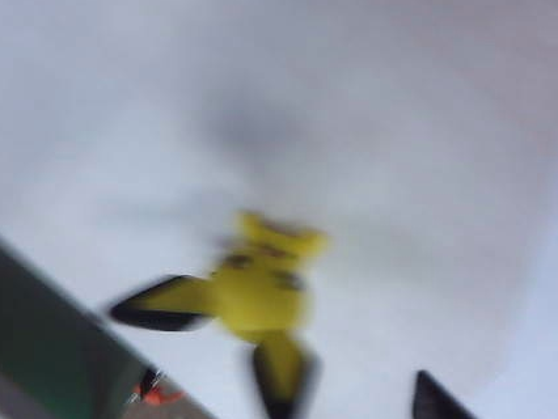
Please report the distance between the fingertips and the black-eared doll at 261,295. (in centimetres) The black-eared doll at 261,295 is 8.7 cm away.
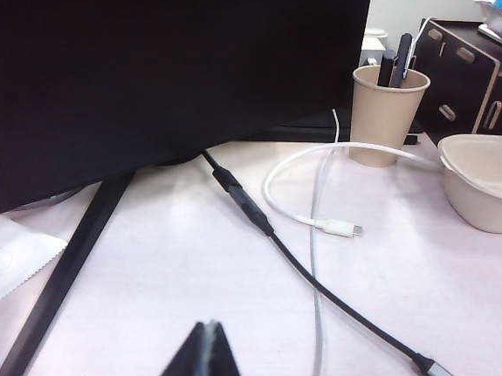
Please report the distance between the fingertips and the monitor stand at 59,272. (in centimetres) The monitor stand at 59,272 is 23.9 cm away.
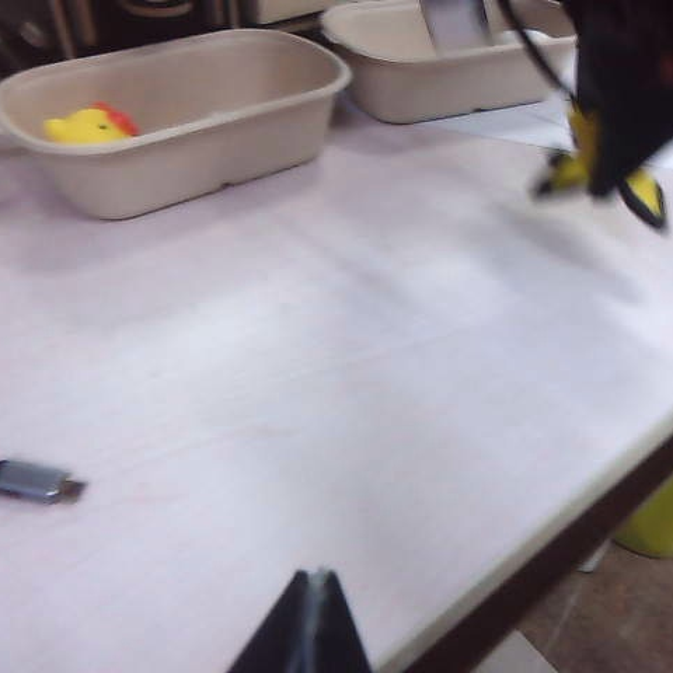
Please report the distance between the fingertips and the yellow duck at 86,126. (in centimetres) The yellow duck at 86,126 is 29.9 cm away.
